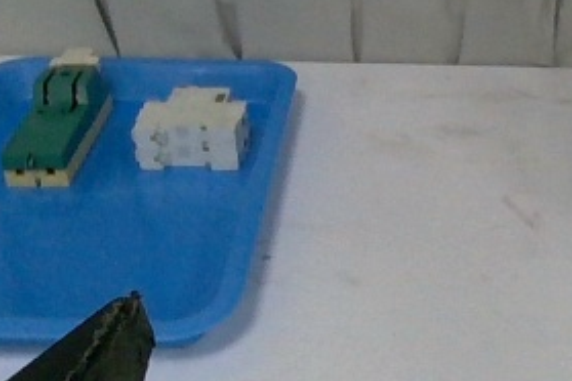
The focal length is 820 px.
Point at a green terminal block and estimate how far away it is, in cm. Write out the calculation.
Position in the image: (48, 150)
Opposite edges: (31, 111), (94, 140)
Apparent size = √((94 − 31)² + (140 − 111)²) = 69 px
True size ≈ 5.2 cm
Depth = focal length × true size ÷ apparent size = 820 × 5.2 ÷ 69 = 61.8 cm
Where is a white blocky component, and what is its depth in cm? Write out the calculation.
Position in the image: (197, 125)
Opposite edges: (134, 128), (247, 128)
Apparent size = 247 − 134 = 113 px
True size ≈ 8.0 cm
Depth = focal length × true size ÷ apparent size = 820 × 8.0 ÷ 113 = 58.1 cm
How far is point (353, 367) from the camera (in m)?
0.438
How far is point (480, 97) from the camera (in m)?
0.709
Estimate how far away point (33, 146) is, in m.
0.576
